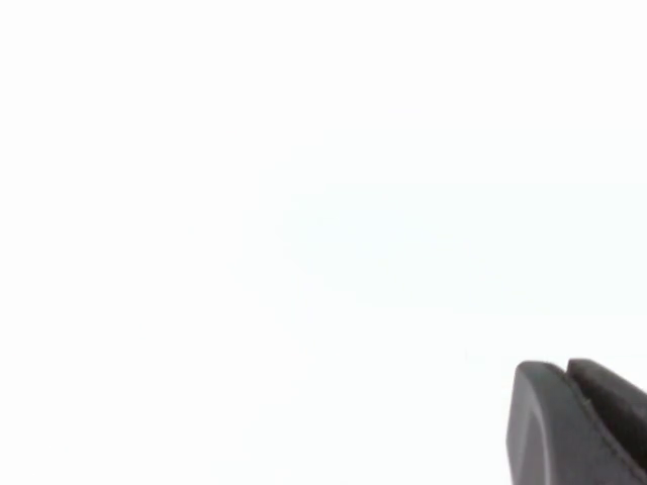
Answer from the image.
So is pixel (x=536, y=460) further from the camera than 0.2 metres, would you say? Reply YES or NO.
NO
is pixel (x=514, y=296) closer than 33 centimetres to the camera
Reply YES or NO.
NO
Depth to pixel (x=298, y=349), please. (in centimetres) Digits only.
49.7
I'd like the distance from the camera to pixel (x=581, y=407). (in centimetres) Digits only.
9.1
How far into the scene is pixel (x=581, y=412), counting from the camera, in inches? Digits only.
3.5
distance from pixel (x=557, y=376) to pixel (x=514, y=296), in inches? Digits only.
15.8
